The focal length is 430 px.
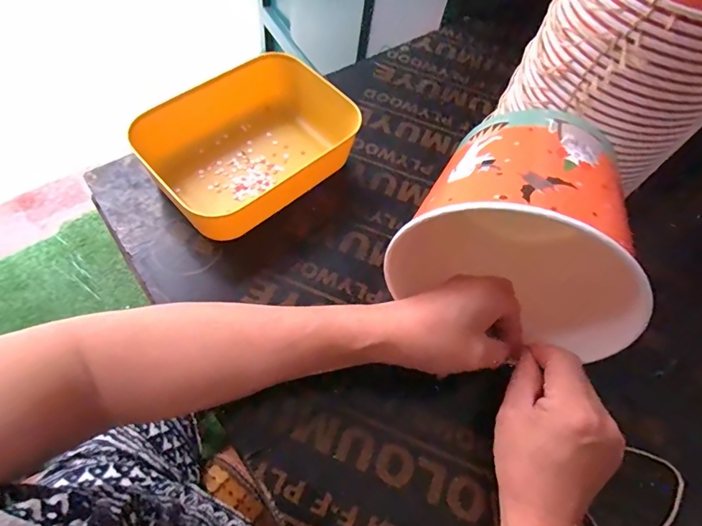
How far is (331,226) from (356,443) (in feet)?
0.636

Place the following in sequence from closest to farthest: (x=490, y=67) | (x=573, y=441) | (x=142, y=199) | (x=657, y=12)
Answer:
(x=573, y=441)
(x=657, y=12)
(x=142, y=199)
(x=490, y=67)

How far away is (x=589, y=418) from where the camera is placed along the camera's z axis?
0.878 ft

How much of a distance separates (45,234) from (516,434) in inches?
58.10

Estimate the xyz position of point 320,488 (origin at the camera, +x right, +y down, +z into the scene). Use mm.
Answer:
(-22, 160, 302)

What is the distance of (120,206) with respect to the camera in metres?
0.393

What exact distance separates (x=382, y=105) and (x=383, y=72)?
6.5 cm

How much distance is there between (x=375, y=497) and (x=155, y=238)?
284 mm

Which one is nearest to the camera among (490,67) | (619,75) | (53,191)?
(619,75)

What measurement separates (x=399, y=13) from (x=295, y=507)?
0.819m

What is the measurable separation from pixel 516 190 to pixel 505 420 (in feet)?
0.518

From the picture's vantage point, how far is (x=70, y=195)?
4.719ft

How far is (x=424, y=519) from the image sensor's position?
0.299 meters

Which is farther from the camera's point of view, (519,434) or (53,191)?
(53,191)

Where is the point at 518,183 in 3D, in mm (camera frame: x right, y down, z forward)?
(100, -48, 263)

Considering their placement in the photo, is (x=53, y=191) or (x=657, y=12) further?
(x=53, y=191)

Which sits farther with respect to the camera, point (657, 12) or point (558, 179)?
point (657, 12)

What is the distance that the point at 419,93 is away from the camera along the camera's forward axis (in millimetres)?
525

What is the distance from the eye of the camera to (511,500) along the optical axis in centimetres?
27.9

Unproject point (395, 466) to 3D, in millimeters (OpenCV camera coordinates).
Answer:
(32, 150, 315)

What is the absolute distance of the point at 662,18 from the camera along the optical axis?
0.972 ft

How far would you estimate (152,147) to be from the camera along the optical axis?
40.3cm

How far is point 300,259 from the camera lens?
15.31 inches
